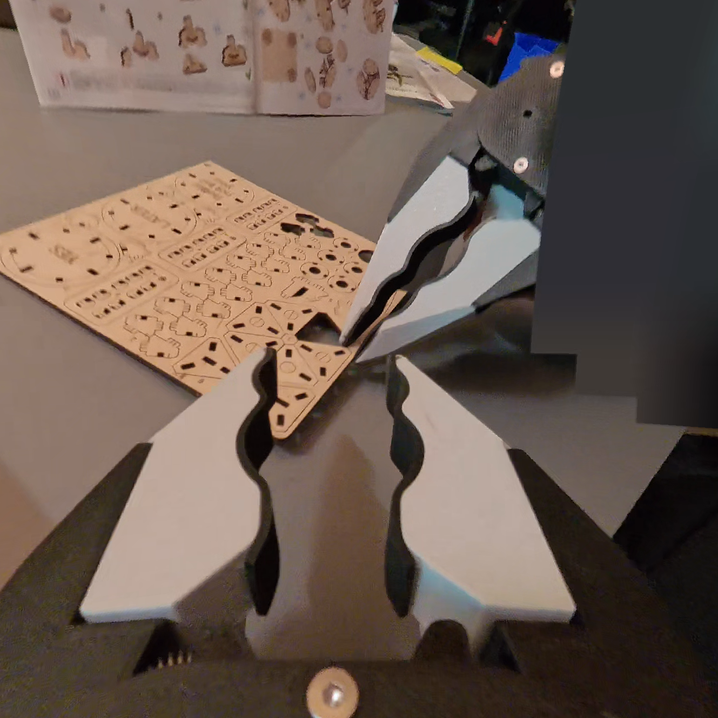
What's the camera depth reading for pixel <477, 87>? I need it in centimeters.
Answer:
79.8cm
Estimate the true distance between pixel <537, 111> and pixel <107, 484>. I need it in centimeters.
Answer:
21.9cm
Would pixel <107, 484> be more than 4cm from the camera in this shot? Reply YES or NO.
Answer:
YES
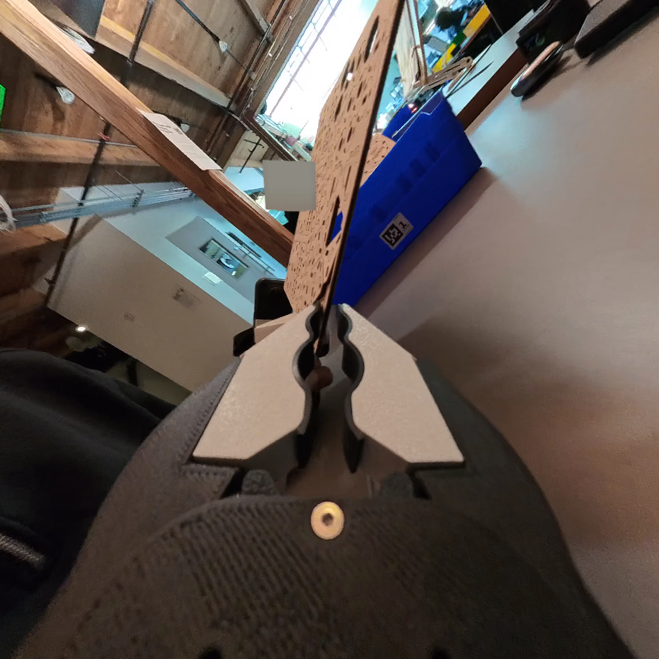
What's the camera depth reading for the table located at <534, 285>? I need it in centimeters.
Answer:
16.8cm
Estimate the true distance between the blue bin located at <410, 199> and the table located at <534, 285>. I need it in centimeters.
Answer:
24.1cm
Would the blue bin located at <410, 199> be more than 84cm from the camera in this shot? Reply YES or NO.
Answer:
NO
